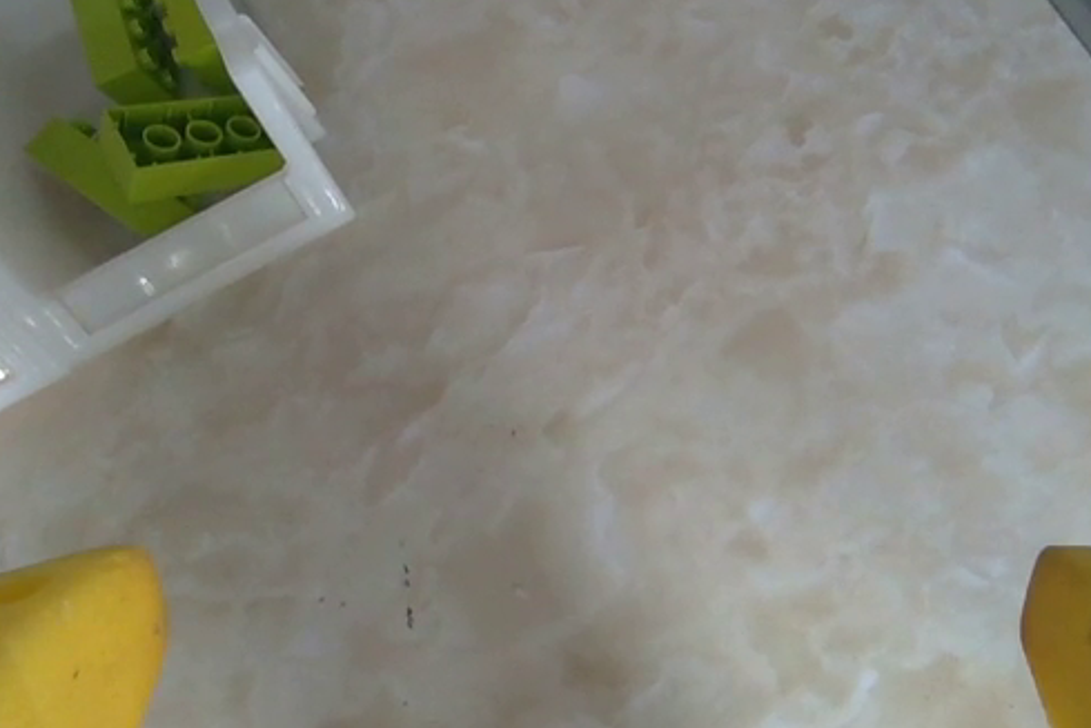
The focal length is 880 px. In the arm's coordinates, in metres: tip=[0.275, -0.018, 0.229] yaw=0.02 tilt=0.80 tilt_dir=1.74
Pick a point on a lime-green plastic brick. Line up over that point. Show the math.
Lime-green plastic brick: pixel (116, 18)
Going straight down, the gripper lands at: (687, 579)
Gap right in the image ~ -0.226 m
Gap up in the image ~ 0.218 m
Image right, in the arm's axes = (cos(yaw), sin(yaw)) = (cos(0.02), sin(0.02)) = (1.000, 0.020)
Image up, in the arm's axes = (-sin(yaw), cos(yaw)) = (-0.020, 1.000)
Move = gap right * image right + gap up * image up = -0.226 * (1.000, 0.020) + 0.218 * (-0.020, 1.000) = (-0.230, 0.213) m
Target = tip + move = (0.275, -0.018) + (-0.230, 0.213) = (0.045, 0.195) m
Distance to move = sqrt((-0.230)**2 + 0.213**2) = 0.313 m
Lined up to begin with (within 0.02 m)? 0.313 >= 0.02, so no
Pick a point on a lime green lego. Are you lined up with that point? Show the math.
Lime green lego: pixel (192, 145)
Going straight down, the gripper lands at: (687, 579)
Gap right in the image ~ -0.180 m
Gap up in the image ~ 0.155 m
Image right, in the arm's axes = (cos(yaw), sin(yaw)) = (cos(0.02), sin(0.02)) = (1.000, 0.020)
Image up, in the arm's axes = (-sin(yaw), cos(yaw)) = (-0.020, 1.000)
Move = gap right * image right + gap up * image up = -0.180 * (1.000, 0.020) + 0.155 * (-0.020, 1.000) = (-0.183, 0.151) m
Target = tip + move = (0.275, -0.018) + (-0.183, 0.151) = (0.092, 0.133) m
Distance to move = sqrt((-0.183)**2 + 0.151**2) = 0.237 m
Lined up (within 0.02 m)? 0.237 >= 0.02, so no
